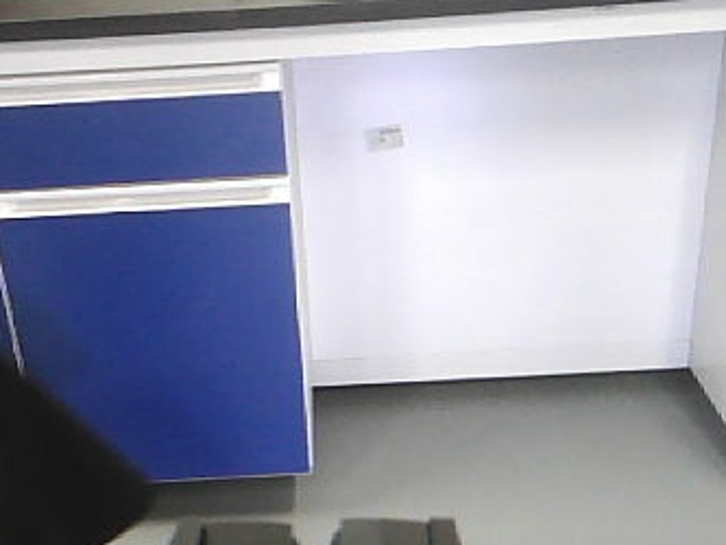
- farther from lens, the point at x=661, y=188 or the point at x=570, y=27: point at x=661, y=188
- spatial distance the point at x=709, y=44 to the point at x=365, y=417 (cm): 82
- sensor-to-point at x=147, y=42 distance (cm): 129
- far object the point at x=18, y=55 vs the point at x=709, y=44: point at x=709, y=44
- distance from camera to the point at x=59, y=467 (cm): 109
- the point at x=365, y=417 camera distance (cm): 186
